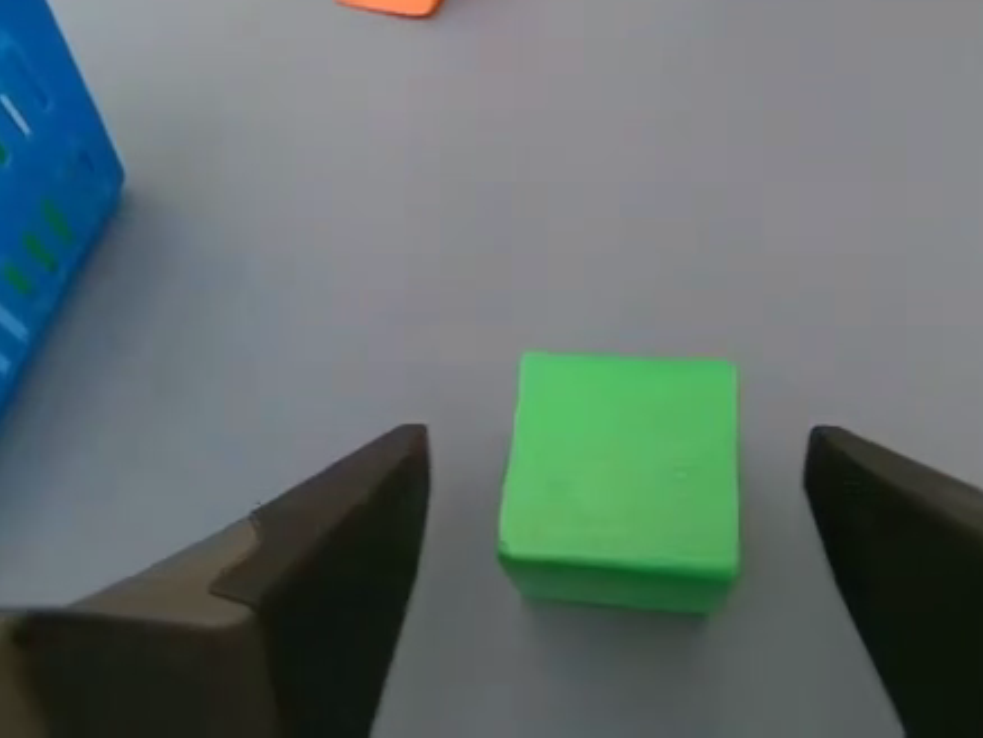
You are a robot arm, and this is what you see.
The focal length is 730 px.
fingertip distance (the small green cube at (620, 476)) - 12 mm
